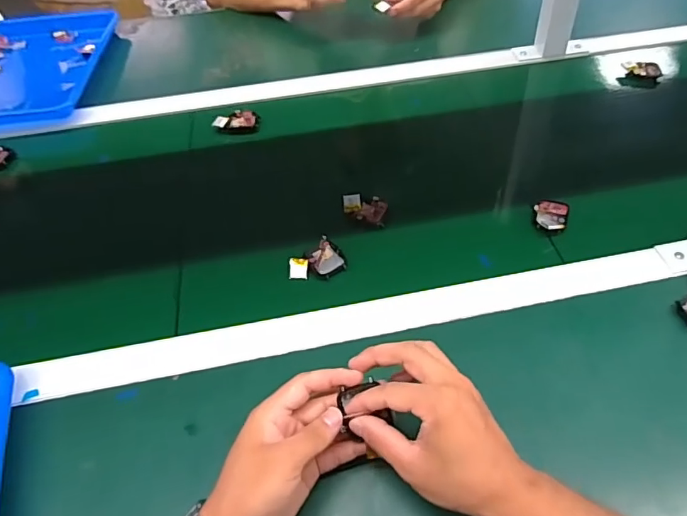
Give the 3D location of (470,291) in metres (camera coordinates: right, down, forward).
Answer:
(0.133, 0.034, 0.507)

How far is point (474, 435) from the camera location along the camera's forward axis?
32.3 cm

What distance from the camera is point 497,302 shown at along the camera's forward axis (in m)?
0.493

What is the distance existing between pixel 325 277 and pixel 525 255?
21.9 centimetres

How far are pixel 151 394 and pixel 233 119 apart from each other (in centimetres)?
39.9

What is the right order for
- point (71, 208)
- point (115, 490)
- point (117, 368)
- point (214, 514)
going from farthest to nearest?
1. point (71, 208)
2. point (117, 368)
3. point (115, 490)
4. point (214, 514)

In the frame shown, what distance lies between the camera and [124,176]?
3.973 feet

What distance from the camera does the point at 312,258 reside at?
0.544m

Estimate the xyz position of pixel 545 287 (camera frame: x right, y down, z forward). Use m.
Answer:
(0.208, 0.031, 0.494)

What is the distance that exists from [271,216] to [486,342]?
37.65 inches

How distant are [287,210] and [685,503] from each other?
1.099m

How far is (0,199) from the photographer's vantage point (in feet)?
3.882

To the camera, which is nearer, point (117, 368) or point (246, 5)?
point (117, 368)

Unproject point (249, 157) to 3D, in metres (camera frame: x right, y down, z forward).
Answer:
(-0.225, -0.246, 1.257)

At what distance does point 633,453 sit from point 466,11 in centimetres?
88.0

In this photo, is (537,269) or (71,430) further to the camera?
(537,269)

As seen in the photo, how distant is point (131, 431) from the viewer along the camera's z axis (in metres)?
0.451

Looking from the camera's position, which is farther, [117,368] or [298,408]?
[117,368]

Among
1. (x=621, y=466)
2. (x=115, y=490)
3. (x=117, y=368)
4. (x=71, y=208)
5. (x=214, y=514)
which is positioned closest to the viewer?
(x=214, y=514)

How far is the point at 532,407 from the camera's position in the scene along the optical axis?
1.425ft

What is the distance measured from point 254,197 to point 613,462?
3.470ft

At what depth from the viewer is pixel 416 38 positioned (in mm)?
899

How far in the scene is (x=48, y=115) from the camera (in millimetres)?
753
